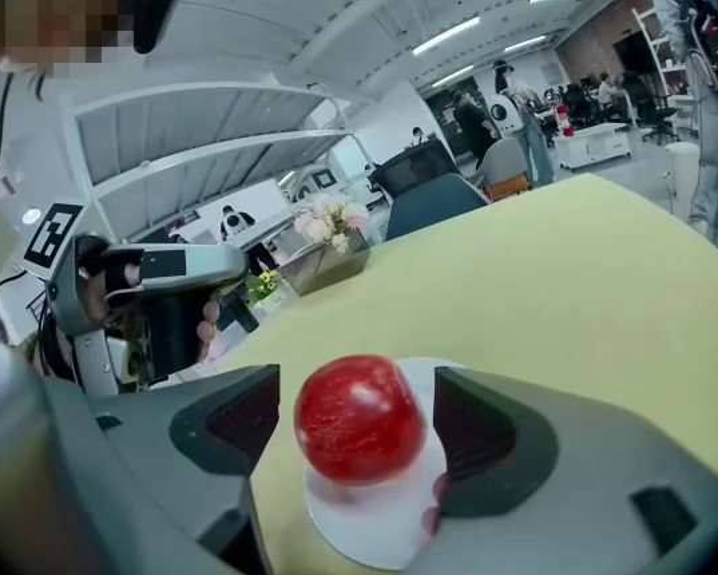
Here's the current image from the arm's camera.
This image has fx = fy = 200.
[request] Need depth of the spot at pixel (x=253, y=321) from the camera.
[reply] 31.8 inches
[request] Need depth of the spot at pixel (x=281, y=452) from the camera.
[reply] 6.8 inches
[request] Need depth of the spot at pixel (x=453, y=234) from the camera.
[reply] 14.2 inches
